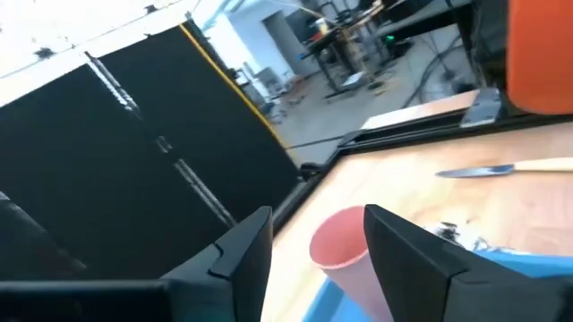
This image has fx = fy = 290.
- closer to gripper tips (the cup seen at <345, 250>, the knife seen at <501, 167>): cup
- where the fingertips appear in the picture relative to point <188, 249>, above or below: above
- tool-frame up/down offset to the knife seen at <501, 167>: down: 8.0 cm
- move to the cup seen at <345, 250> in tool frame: right: 4.6 cm, down: 12.4 cm and forward: 14.5 cm
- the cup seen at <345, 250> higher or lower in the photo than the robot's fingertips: lower
